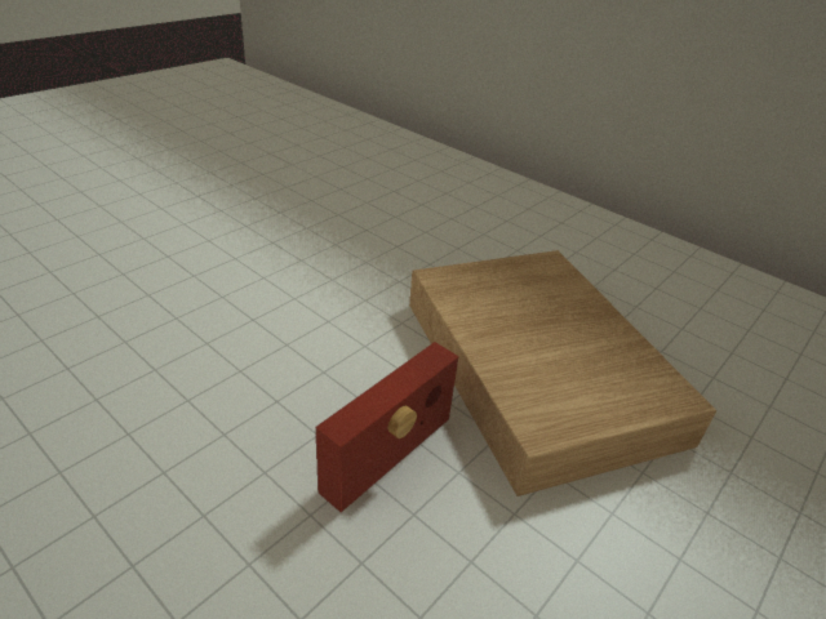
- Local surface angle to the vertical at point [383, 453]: 0 degrees
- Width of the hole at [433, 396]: 0.017 m
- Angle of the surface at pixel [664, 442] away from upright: 0 degrees
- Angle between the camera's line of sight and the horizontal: 37 degrees
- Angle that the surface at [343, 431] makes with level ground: 0 degrees
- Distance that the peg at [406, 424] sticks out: 0.007 m
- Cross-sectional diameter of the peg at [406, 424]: 0.019 m
